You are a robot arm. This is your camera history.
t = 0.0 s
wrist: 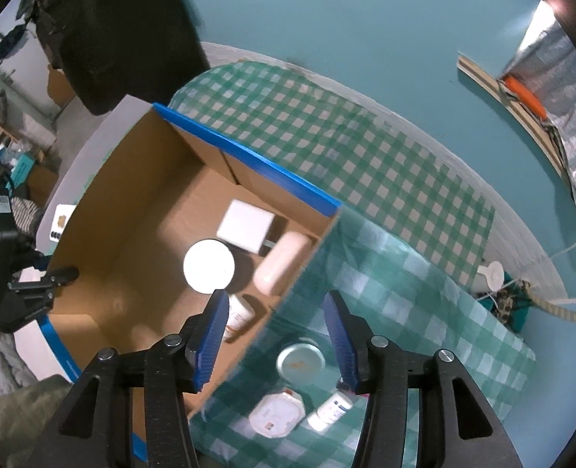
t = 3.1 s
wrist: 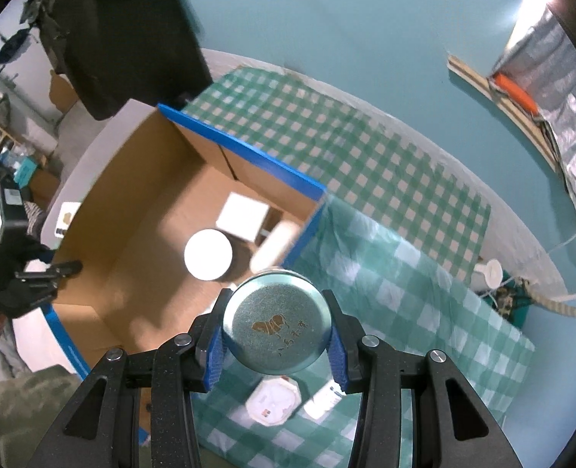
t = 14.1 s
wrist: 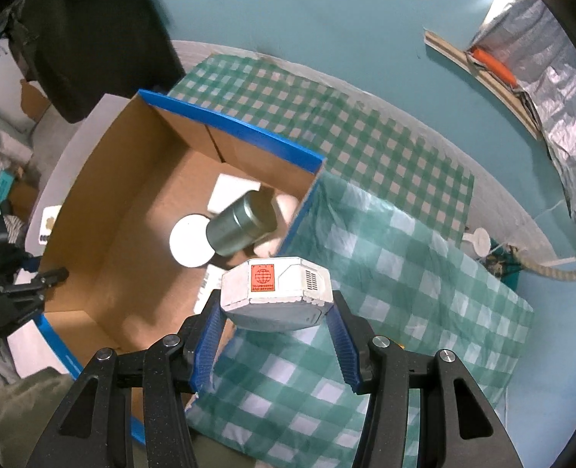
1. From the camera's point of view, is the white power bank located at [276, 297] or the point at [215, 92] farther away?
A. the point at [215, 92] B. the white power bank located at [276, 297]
A. the point at [215, 92]
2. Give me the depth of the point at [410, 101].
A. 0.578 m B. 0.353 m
A. 0.578 m
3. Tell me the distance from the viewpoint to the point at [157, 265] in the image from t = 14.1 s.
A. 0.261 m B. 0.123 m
A. 0.261 m
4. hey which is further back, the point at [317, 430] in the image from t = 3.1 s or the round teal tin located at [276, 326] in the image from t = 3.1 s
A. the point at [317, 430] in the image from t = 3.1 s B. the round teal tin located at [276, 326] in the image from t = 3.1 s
A. the point at [317, 430] in the image from t = 3.1 s
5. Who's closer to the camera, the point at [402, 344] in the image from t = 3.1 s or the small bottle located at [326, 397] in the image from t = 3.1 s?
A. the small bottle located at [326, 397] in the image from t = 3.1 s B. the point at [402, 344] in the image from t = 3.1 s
A. the small bottle located at [326, 397] in the image from t = 3.1 s
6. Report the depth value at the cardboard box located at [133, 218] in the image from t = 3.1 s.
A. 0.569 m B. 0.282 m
B. 0.282 m
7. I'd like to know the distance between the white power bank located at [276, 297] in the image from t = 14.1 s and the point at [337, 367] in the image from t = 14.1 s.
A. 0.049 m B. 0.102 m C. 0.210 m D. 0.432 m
C. 0.210 m
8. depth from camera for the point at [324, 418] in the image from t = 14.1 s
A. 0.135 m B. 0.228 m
B. 0.228 m
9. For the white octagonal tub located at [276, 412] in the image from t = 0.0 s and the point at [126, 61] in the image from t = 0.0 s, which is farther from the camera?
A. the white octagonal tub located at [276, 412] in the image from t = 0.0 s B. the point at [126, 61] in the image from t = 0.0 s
B. the point at [126, 61] in the image from t = 0.0 s
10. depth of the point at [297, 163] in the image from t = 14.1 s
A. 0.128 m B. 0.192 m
B. 0.192 m
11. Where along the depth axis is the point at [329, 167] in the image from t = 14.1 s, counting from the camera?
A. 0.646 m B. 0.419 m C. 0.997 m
A. 0.646 m
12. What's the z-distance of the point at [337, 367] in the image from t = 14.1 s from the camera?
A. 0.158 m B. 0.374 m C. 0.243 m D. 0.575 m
C. 0.243 m
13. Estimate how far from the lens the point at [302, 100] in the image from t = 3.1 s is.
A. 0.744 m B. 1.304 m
A. 0.744 m
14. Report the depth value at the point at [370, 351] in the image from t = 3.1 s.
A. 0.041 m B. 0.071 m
B. 0.071 m
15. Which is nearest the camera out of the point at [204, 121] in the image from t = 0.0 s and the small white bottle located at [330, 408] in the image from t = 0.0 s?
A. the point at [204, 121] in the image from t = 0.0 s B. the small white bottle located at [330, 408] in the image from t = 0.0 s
B. the small white bottle located at [330, 408] in the image from t = 0.0 s
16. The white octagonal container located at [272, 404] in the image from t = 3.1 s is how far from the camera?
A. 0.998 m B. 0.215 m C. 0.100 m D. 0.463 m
B. 0.215 m
